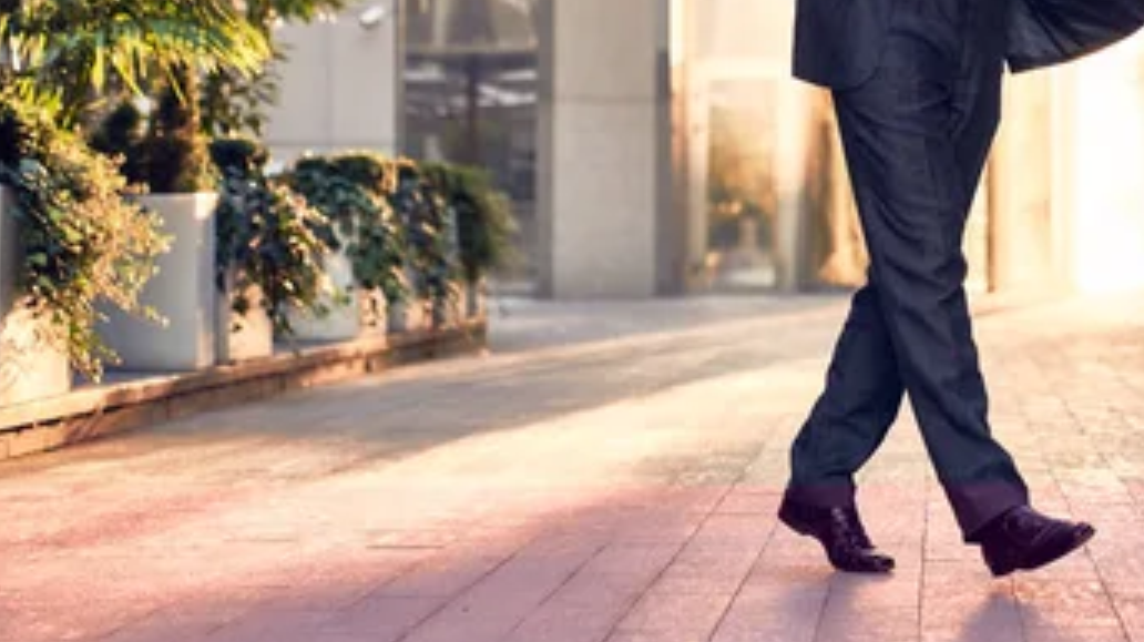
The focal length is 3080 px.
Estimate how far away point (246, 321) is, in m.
13.586
